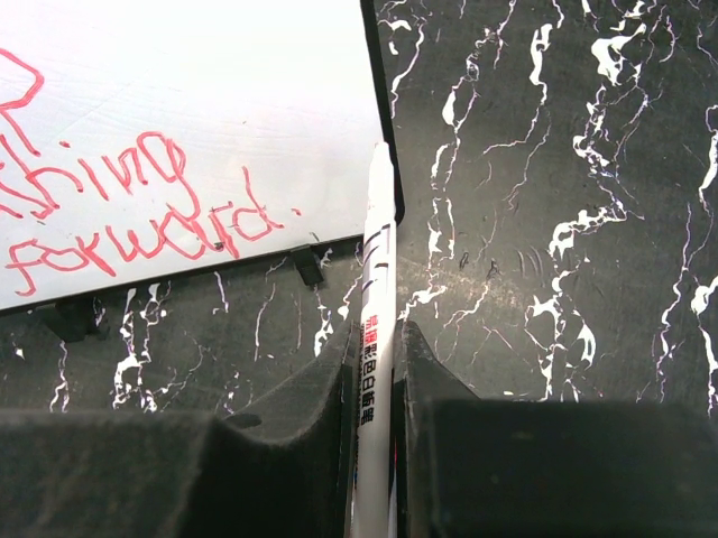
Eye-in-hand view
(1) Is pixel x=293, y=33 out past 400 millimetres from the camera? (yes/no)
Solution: no
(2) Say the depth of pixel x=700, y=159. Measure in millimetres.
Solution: 335 millimetres
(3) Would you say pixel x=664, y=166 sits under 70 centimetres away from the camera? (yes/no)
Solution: yes
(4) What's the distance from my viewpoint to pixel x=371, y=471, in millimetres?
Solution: 109 millimetres
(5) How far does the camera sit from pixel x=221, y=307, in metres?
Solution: 0.342 metres
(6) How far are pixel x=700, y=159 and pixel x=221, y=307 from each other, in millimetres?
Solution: 362 millimetres
